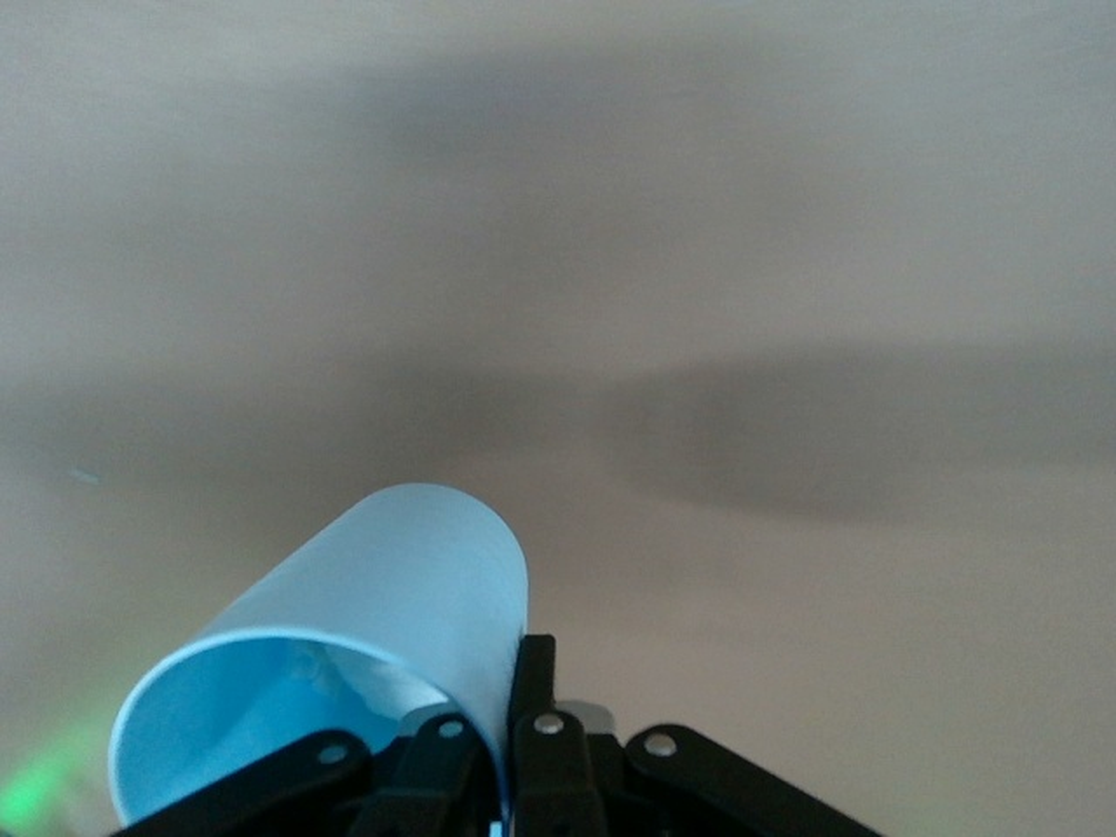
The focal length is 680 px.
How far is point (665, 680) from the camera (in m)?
0.333
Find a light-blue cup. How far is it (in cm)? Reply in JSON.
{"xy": [393, 618], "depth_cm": 12.3}
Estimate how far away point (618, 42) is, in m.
0.194
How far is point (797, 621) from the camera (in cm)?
29.6
